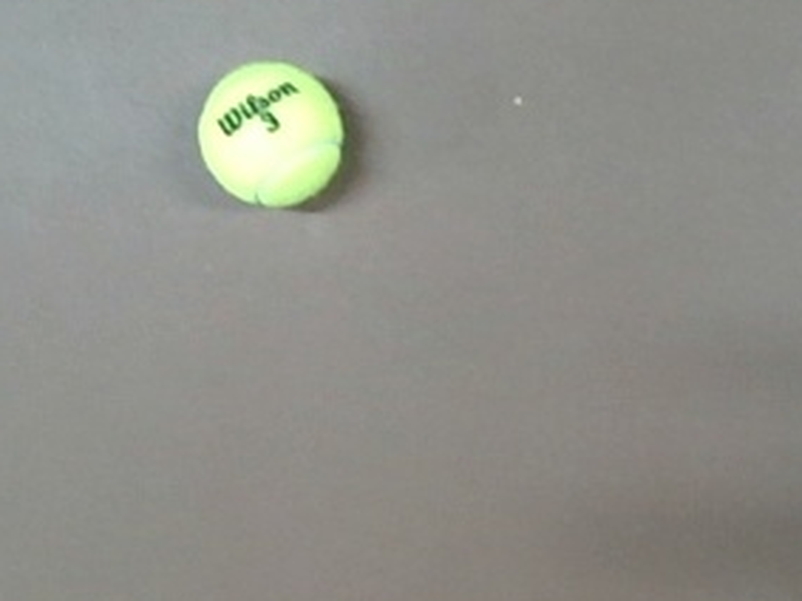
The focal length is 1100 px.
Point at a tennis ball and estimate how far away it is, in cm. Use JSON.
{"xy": [273, 134], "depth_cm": 51.0}
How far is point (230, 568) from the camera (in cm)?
61.5
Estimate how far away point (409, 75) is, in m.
0.558
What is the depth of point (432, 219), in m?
0.572
